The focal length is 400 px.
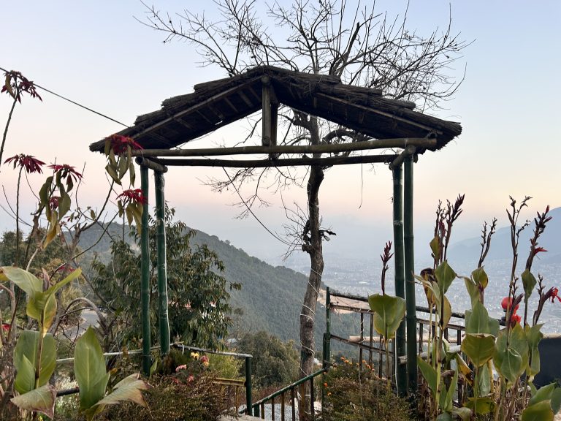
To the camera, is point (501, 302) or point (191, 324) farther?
point (191, 324)

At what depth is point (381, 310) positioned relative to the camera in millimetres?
2246

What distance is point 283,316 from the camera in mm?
24516

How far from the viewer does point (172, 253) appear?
820 centimetres

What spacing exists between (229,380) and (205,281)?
5253 millimetres

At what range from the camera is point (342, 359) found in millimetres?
3861

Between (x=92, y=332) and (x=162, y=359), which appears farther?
(x=162, y=359)

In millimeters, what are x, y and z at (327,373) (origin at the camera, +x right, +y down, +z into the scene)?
(389, 1347, 3305)

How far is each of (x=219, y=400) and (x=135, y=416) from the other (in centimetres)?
59

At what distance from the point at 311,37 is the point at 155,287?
5615mm

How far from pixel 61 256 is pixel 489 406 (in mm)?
13409

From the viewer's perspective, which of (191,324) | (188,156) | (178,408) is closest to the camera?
(178,408)

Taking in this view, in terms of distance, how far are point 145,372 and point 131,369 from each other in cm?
12

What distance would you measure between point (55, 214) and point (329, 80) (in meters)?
2.05

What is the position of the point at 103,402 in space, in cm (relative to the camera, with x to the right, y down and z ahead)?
(-73, 79, 166)

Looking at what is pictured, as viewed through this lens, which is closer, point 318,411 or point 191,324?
point 318,411

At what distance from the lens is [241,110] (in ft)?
11.3

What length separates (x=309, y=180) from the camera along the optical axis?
7234 millimetres

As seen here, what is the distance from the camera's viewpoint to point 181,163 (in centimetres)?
354

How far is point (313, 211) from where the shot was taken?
7.14 meters

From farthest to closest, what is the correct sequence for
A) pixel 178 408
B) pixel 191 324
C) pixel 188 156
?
pixel 191 324 > pixel 188 156 > pixel 178 408

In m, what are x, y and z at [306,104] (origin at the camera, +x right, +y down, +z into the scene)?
(0.21, -0.84, 3.19)

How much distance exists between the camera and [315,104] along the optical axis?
309 centimetres
